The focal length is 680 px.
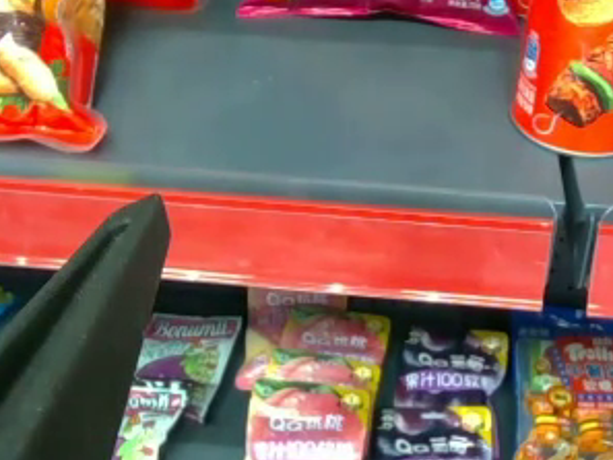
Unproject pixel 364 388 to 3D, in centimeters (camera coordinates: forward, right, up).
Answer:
(66.2, 6.0, -15.8)

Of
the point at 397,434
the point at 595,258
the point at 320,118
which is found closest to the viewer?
the point at 595,258

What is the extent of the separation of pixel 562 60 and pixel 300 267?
146mm

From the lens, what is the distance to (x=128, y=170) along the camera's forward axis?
1.042ft

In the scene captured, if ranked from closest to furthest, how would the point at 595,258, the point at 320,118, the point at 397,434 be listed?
the point at 595,258 < the point at 320,118 < the point at 397,434

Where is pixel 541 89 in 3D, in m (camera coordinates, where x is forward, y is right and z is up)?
(0.302, 0.109, 0.064)

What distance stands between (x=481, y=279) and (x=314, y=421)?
15.26 inches

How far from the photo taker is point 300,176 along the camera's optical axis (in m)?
0.305

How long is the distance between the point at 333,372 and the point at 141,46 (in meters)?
0.391

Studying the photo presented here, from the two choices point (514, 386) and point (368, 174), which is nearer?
point (368, 174)

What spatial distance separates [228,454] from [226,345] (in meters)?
0.124

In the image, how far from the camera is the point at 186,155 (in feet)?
1.053

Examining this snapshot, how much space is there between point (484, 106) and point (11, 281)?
65.2 centimetres

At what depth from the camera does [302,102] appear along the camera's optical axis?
1.160 ft

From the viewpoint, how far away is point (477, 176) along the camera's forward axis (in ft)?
0.978

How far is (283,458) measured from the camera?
621 mm

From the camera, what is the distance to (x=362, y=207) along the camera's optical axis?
29.2 cm

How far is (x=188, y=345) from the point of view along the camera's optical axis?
74.5 cm

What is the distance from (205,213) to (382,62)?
14.5 centimetres

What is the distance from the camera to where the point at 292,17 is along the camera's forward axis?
1.402 feet

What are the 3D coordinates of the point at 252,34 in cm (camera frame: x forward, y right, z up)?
(41.5, -3.0, 11.6)

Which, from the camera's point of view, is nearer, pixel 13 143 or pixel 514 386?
pixel 13 143
